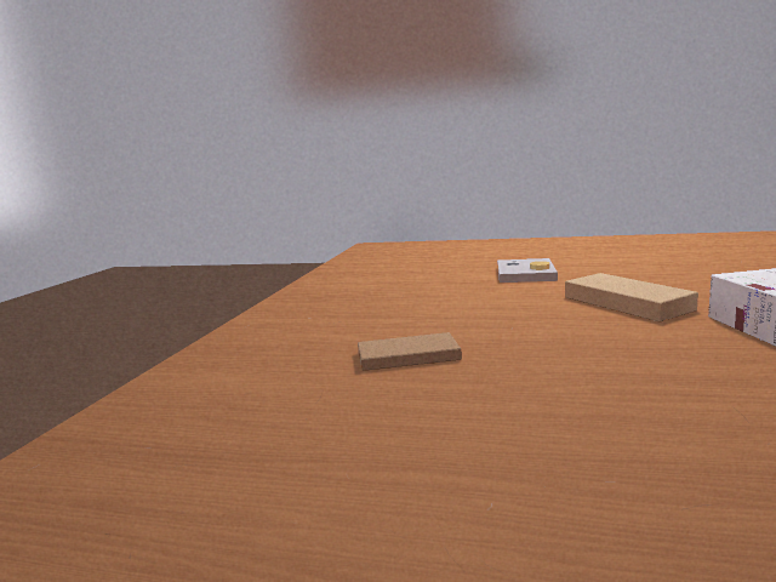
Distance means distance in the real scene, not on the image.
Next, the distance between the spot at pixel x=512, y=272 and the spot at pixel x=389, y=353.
Roughly 29.3 centimeters
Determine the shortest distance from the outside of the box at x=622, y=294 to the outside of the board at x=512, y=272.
Roughly 5.9 centimeters
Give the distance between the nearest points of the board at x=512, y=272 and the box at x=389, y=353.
Roughly 21.9 centimeters
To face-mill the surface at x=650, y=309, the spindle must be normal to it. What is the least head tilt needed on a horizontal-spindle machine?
Roughly 0 deg
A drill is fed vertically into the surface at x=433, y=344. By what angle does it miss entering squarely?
Roughly 1 deg
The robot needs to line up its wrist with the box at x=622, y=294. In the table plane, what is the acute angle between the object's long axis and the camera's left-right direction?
Roughly 61 deg
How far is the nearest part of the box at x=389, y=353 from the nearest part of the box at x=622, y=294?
Roughly 17.6 centimeters
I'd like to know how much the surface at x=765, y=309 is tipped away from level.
Roughly 90 deg
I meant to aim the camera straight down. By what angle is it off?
Roughly 76 deg
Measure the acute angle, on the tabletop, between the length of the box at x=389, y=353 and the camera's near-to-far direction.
Roughly 84 deg
